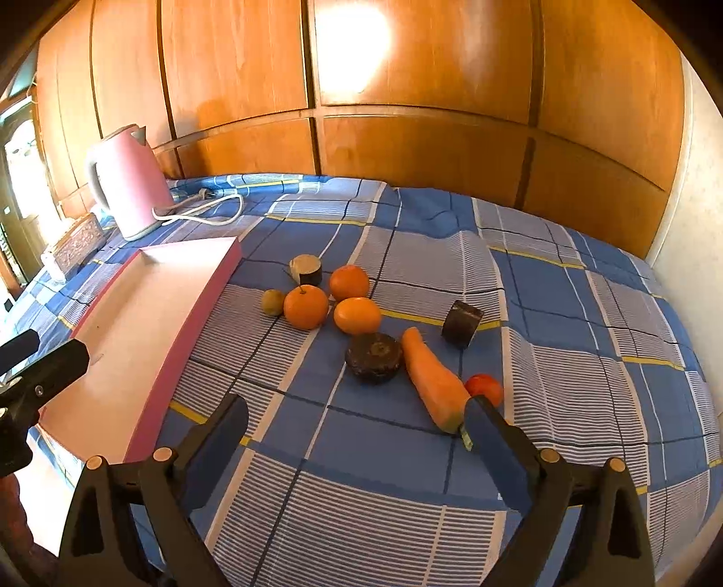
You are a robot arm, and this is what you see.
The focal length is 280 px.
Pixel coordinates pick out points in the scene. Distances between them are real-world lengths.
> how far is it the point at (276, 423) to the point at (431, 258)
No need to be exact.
Approx. 25 cm
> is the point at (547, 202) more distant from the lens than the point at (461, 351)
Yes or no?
Yes
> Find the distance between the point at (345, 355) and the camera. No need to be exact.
Approx. 21 cm
